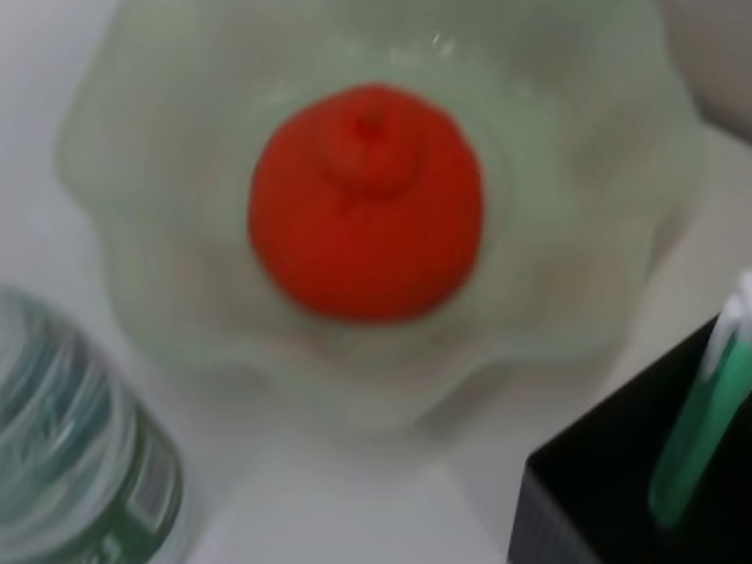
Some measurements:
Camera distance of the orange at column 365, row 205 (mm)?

Approx. 337 millimetres.

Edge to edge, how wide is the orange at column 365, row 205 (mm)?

Approx. 79 millimetres.

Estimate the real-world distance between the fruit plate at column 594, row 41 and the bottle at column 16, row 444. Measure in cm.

Approx. 24.6 centimetres.

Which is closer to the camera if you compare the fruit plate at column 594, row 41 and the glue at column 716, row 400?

The glue.

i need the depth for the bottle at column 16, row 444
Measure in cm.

Approx. 23.1 centimetres.

